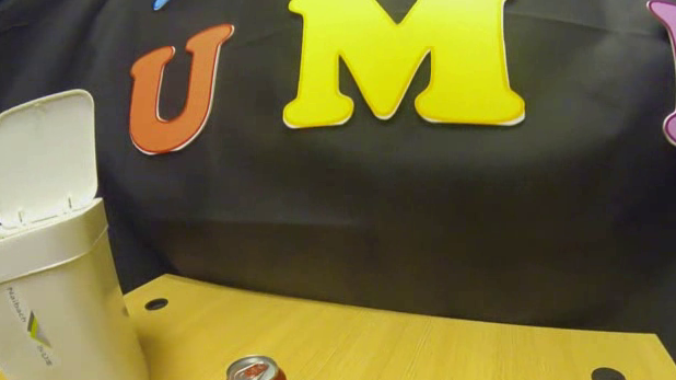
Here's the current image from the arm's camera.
Of point column 307, row 262 and point column 552, row 104, the lower depth value goes to point column 552, row 104.
Of point column 137, row 223 and point column 569, row 195, the lower depth value goes to point column 569, row 195.
Point column 404, row 271 appears at a camera distance of 52.9 centimetres.
The real-world distance between point column 428, row 271 and point column 552, row 104 is approximately 33.7 centimetres.
In this image, the depth of point column 428, row 271 is roughly 51.2 centimetres.
